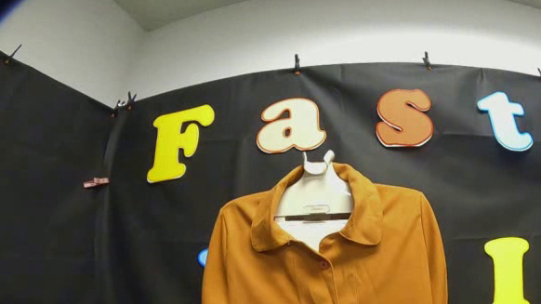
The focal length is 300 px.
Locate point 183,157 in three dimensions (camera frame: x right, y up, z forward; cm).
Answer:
(-36.2, -0.8, 124.4)

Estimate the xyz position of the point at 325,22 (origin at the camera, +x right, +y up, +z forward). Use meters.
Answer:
(0.211, 0.769, 1.414)

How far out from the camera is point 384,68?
1135mm

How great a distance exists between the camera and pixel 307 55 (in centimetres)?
131.9

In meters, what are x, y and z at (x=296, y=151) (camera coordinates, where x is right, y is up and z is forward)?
(0.088, 0.004, 1.076)

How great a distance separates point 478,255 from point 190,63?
1641mm

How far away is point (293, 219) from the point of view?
0.526 metres

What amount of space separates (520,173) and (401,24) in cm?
98.5

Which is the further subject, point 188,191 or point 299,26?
point 299,26

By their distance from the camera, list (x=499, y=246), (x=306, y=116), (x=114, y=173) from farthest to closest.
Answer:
(x=114, y=173), (x=306, y=116), (x=499, y=246)

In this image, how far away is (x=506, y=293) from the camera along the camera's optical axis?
0.664 meters

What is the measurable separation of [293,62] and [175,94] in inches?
22.47

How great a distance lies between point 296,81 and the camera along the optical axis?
1221mm

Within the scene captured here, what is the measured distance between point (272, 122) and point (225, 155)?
227 mm

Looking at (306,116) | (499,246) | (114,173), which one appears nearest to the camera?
(499,246)

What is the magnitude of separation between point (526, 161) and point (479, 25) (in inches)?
37.08

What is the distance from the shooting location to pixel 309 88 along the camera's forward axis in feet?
3.887

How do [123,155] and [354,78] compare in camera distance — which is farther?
[123,155]

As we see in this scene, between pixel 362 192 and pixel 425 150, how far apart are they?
581mm

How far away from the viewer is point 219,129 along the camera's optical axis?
48.64 inches

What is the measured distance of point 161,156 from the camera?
1.280 metres

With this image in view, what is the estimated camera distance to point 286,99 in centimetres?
118.9
